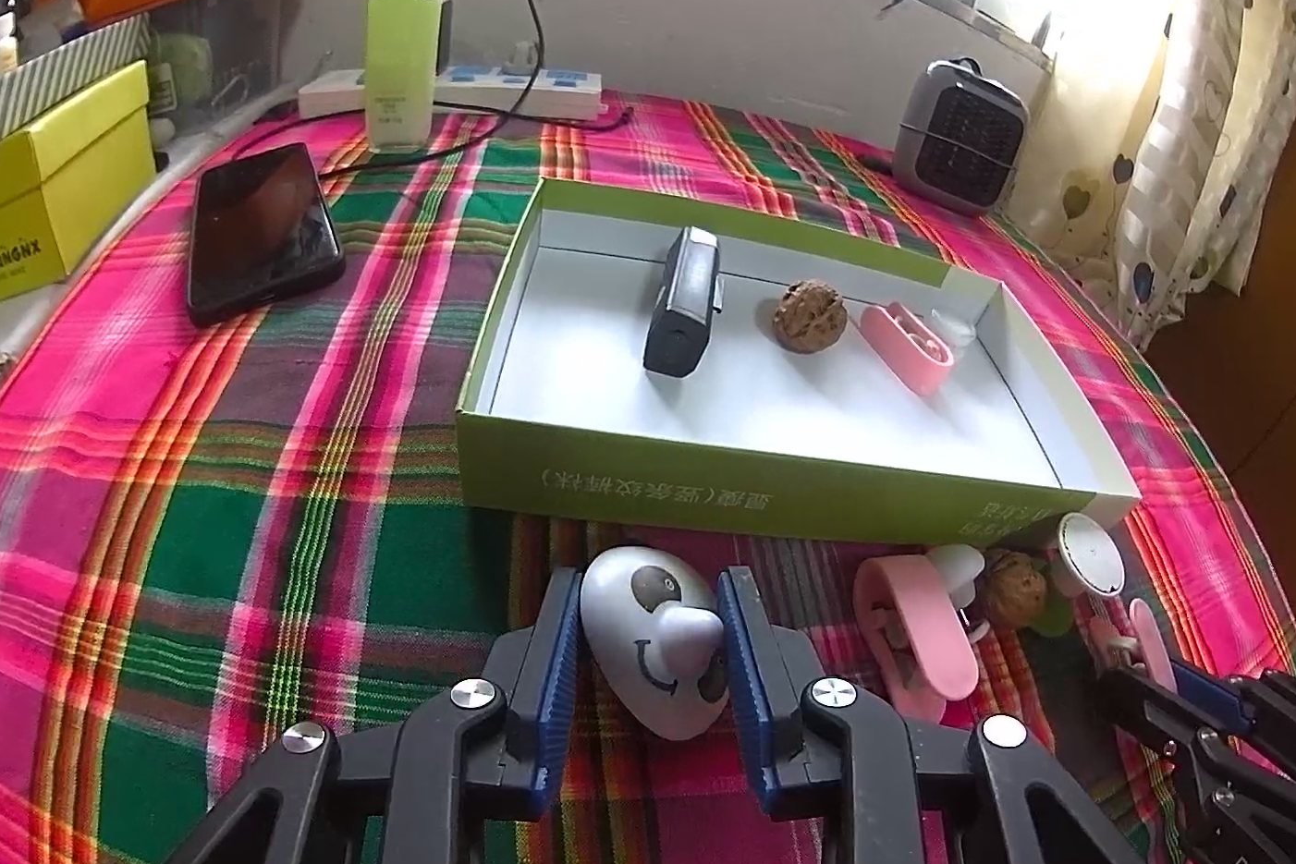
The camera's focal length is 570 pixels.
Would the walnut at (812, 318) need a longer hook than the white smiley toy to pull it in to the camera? Yes.
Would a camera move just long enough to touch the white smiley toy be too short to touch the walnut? Yes.
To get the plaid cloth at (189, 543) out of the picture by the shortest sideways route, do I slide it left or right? Left.
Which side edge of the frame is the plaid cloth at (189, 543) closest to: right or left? Left.
